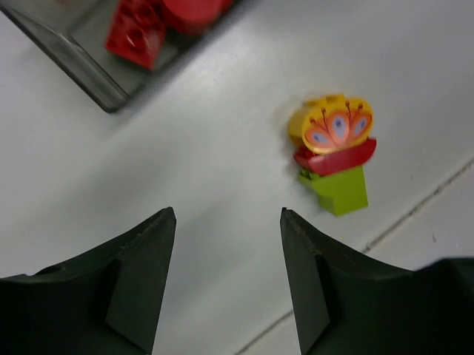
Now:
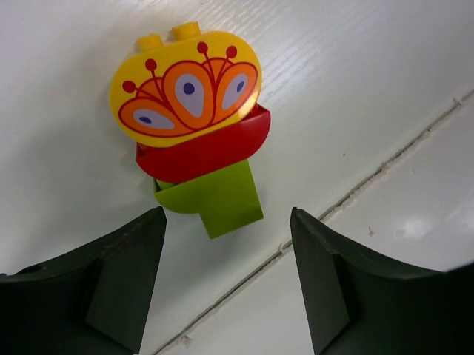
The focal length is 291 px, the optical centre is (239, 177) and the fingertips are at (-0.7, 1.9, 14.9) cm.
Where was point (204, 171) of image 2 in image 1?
[339, 171]
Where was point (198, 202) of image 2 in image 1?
[331, 190]
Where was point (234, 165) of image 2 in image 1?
[353, 169]
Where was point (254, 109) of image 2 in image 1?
[368, 137]
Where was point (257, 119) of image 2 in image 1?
[369, 143]
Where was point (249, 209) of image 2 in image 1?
[360, 199]
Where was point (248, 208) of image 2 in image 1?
[359, 198]
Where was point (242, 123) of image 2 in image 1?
[361, 145]
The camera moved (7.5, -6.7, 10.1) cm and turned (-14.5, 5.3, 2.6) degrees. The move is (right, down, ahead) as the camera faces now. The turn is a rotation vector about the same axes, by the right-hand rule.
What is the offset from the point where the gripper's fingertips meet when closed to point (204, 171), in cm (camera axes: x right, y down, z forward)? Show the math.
Match in image 1: (339, 171)
Lens distortion: small
With the camera's turn undone = (339, 171) rotated by (14.5, -5.3, -2.6) degrees = (311, 92)
Shift in x = 311 − 204 = 107 px
Pixels from centre = 311 − 239 = 72 px
Depth = (focal length × move right − pixels from centre × move ahead) / shift = (291 × 7.5 − 72 × 10.1) / 107 = (2182.5 − 727.2) / 107 = 1455.3 / 107 = 13.6 cm
Right of the camera = (x − centre x) × depth / focal length = (204 − 239) × 13.6 / 291 = -1.6 cm
Down from the camera = (y − centre y) × depth / focal length = (171 − 177) × 13.6 / 291 = -0.3 cm
From the fingertips = (right, down, depth) − fingertips = (-1.6, -0.3, 13.6) − (-0.7, 1.9, 14.9) = (-0.9, -2.2, -1.3) cm
Is that point where the fingertips would close? no
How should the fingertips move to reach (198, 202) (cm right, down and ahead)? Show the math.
Match in image 1: (331, 190)
Lens distortion: small
With the camera's turn undone = (331, 190) rotated by (14.5, -5.3, -2.6) degrees = (303, 112)
Shift in x = 303 − 198 = 105 px
Pixels from centre = 303 − 239 = 64 px
Depth = (focal length × move right − pixels from centre × move ahead) / shift = (291 × 7.5 − 64 × 10.1) / 105 = (2182.5 − 646.4) / 105 = 1536.1 / 105 = 14.6 cm
Right of the camera = (x − centre x) × depth / focal length = (198 − 239) × 14.6 / 291 = -2.1 cm
Down from the camera = (y − centre y) × depth / focal length = (202 − 177) × 14.6 / 291 = 1.3 cm
From the fingertips = (right, down, depth) − fingertips = (-2.1, 1.3, 14.6) − (-0.7, 1.9, 14.9) = (-1.4, -0.6, -0.3) cm
Is that point where the fingertips would close? yes
